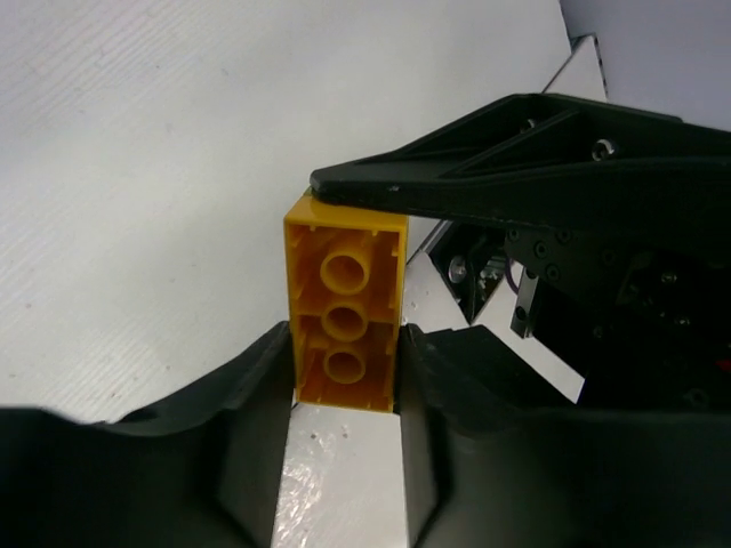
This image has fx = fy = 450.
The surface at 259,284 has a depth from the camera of 33 centimetres.
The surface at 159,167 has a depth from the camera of 27 centimetres.
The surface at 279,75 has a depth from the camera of 31 centimetres.
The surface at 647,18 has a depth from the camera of 52 centimetres.
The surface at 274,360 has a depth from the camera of 11 centimetres.
